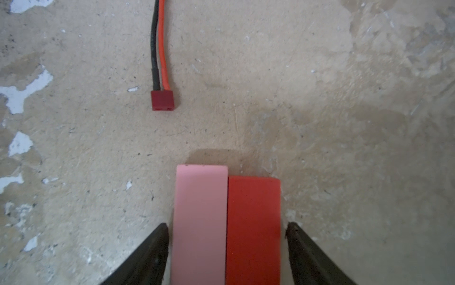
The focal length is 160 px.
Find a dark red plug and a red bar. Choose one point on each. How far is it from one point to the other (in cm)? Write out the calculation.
Dark red plug: at (163, 96), depth ≈ 10.1 cm
Red bar: at (253, 193), depth ≈ 8.9 cm
Offset across the image ≈ 7.6 cm
Depth offset = 10.1 - 8.9 = 1.2 cm
Distance = √(offset across the image² + depth offset²) = √(7.6² + 1.2²) = 7.7 cm
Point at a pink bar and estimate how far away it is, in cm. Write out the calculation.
Location: (198, 260)
Edges: (173, 224), (226, 226)
Apparent span = √((226 - 173)² + (226 - 224)²) = 53 px
Real span ≈ 2.9 cm
Distance from the camera = focal length × real span / apparent span = 160 × 2.9 / 53 = 8.8 cm
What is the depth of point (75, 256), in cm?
9.7
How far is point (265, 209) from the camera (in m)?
0.09
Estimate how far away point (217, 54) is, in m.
0.11
